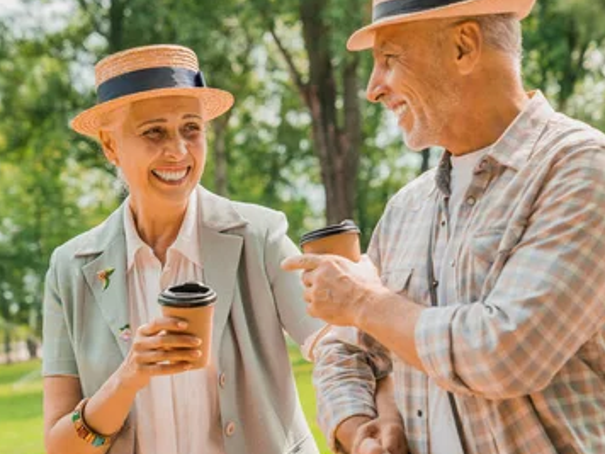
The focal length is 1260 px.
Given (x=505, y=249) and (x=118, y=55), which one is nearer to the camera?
(x=505, y=249)

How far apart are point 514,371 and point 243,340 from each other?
1547mm

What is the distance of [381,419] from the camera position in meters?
3.07

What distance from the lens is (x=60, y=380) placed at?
3.94 m

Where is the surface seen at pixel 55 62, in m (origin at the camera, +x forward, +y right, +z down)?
(35.09, -6.93, -4.62)

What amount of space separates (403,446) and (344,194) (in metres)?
27.7

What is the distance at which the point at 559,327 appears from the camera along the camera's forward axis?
8.34 feet

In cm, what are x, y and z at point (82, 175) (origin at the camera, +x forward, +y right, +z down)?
(5698, -1000, -232)

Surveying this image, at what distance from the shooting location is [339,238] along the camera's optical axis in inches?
125

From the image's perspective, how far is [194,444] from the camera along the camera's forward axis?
3.87m

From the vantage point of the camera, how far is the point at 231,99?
4.53 m

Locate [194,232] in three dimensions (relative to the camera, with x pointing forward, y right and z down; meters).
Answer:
(4.12, -0.35, 0.02)

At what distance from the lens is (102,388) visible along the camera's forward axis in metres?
3.69

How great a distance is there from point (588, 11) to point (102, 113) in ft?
115

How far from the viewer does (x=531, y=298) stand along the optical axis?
2.54 m

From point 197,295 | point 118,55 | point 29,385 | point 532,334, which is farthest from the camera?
point 29,385

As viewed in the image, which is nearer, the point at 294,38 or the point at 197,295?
the point at 197,295

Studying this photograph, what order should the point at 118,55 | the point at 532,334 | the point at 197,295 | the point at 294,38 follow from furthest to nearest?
the point at 294,38, the point at 118,55, the point at 197,295, the point at 532,334

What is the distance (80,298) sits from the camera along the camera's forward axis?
4.03 m

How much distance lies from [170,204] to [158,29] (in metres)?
28.8

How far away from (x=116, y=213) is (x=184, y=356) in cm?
97

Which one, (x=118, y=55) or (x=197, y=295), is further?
(x=118, y=55)

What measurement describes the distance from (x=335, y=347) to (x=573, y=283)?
0.94m
